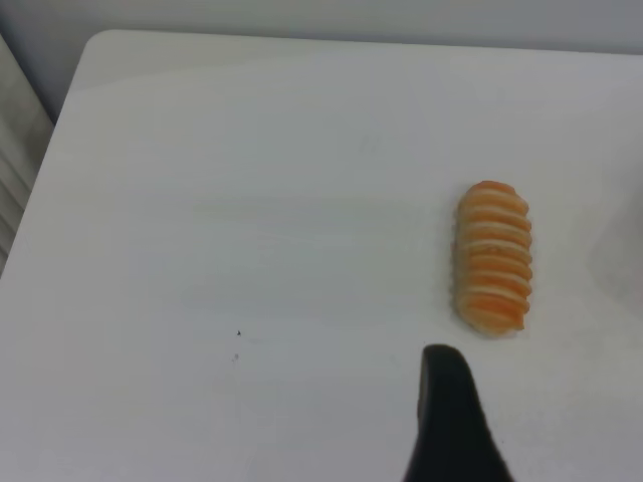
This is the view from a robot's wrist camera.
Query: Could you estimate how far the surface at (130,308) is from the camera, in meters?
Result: Somewhere near 0.524 m.
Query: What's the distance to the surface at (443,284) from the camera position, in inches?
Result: It's about 21.3 in away.
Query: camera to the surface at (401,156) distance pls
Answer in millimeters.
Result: 614 mm from the camera.
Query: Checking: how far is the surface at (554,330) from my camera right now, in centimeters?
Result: That's 52.3 cm.
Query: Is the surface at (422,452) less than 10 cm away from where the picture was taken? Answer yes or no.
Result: yes
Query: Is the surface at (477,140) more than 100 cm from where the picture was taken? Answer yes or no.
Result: no
